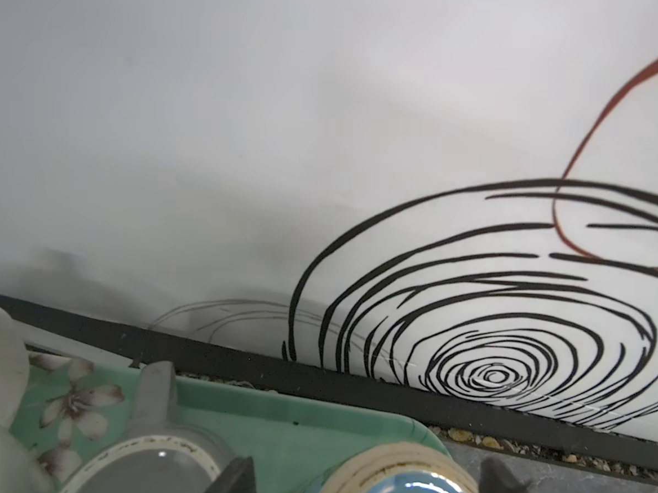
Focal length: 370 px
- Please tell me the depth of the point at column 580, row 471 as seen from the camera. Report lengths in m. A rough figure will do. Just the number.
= 0.26
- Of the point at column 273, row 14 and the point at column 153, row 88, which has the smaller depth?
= point at column 273, row 14
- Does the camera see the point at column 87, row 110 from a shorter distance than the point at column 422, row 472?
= nope
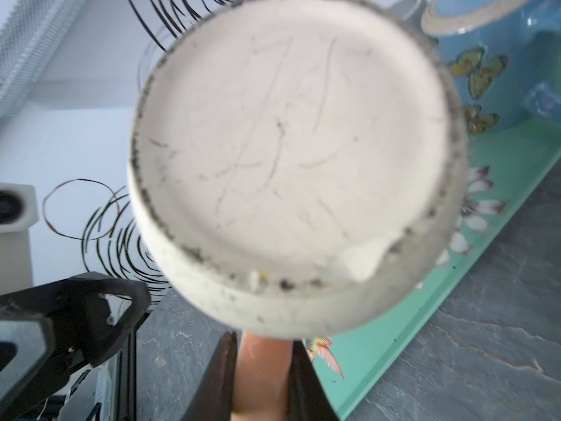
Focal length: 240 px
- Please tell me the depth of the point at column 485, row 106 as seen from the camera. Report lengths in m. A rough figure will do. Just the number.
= 0.23
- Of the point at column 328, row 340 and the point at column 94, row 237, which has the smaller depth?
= point at column 328, row 340
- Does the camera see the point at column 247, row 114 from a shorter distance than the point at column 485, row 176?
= yep
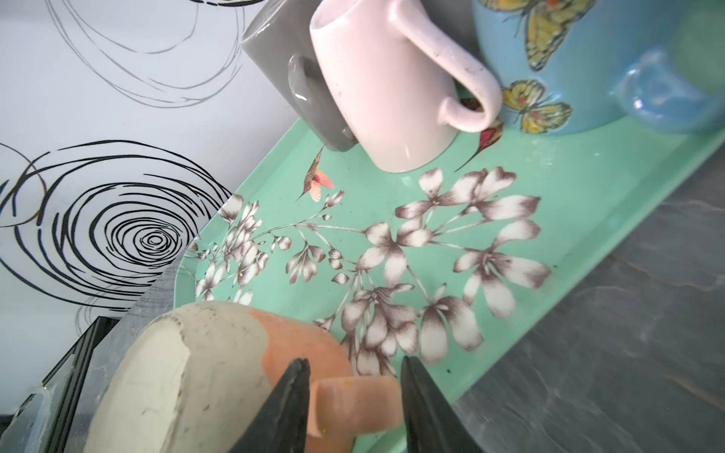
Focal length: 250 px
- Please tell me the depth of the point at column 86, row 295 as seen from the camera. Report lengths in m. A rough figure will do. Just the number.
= 0.44
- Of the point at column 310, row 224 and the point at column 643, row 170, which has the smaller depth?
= point at column 643, row 170
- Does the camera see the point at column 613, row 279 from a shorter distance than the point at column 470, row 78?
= yep
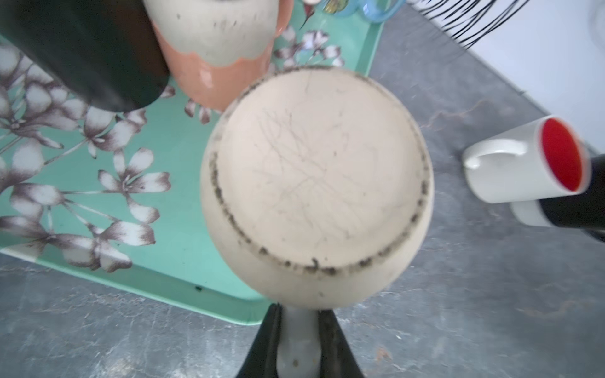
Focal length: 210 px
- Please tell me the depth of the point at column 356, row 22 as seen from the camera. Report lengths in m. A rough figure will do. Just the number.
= 0.27
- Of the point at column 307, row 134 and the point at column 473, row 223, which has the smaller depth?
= point at column 307, row 134
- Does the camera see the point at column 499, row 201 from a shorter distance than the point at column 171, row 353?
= nope
